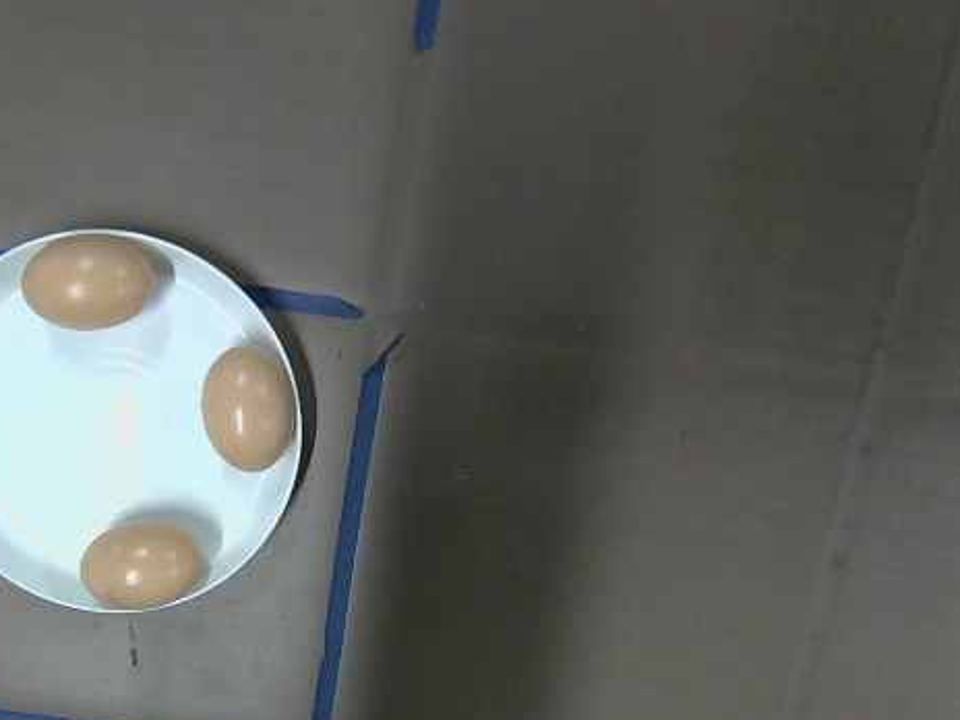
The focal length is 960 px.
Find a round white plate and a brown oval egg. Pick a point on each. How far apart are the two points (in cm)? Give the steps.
Round white plate: at (58, 433), depth ≈ 46.6 cm
Brown oval egg: at (85, 282), depth ≈ 41.9 cm
Offset in the image plane ≈ 6.9 cm
Depth offset = 46.6 − 41.9 = 4.7 cm
Straight-line distance = √(offset in the image plane² + depth offset²) = √(6.9² + 4.7²) = 8.3 cm
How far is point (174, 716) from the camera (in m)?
0.50
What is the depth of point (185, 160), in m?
0.44
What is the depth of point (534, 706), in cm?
49.5
